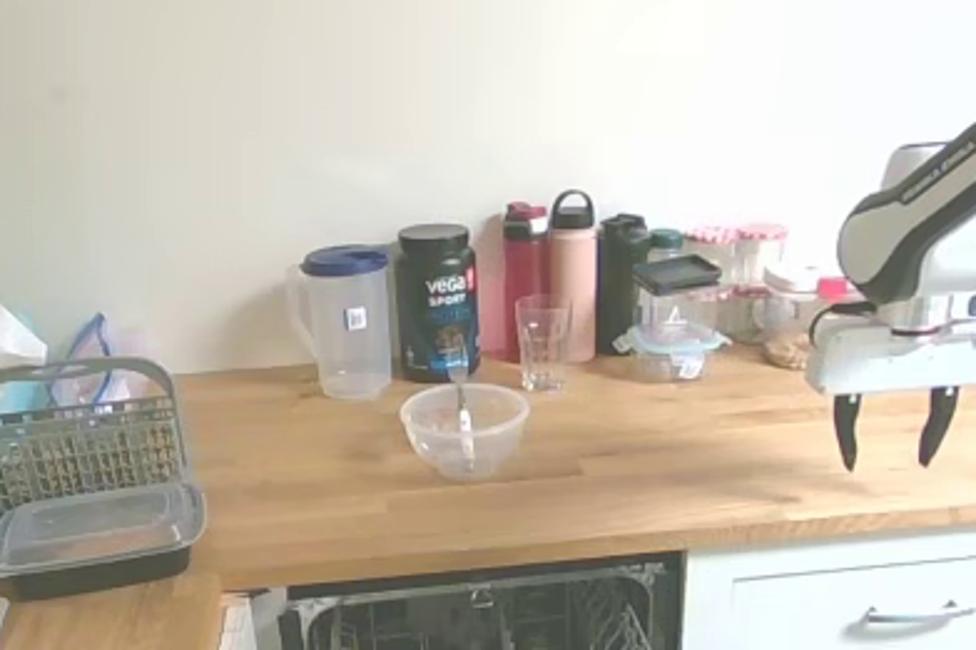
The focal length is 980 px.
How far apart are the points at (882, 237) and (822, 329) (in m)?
0.177
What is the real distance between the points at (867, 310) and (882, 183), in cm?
12.8
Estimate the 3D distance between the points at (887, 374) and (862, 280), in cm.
18.7
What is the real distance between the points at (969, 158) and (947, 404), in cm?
36.9
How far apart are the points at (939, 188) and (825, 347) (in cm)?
24.4
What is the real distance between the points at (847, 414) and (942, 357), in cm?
11.0
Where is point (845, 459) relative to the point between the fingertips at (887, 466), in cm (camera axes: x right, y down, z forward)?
-5.0, -0.9, -0.7
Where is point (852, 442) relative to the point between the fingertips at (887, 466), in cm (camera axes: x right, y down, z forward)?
-5.0, -2.8, -2.7
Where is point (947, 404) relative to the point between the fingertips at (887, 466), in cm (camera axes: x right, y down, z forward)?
4.8, -6.9, -3.5
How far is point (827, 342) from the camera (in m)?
1.015
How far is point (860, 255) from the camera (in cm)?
88.3
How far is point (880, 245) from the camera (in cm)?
86.3
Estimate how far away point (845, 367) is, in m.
1.026
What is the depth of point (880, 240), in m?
0.862
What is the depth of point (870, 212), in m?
0.876
